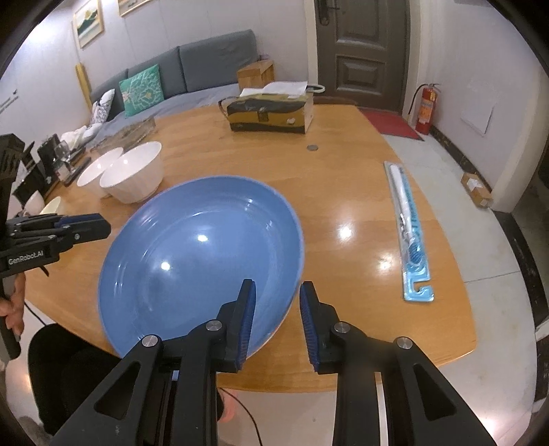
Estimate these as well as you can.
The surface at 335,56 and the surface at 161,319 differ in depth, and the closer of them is the surface at 161,319.
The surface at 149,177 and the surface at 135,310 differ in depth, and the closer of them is the surface at 135,310.
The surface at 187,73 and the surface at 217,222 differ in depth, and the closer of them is the surface at 217,222.
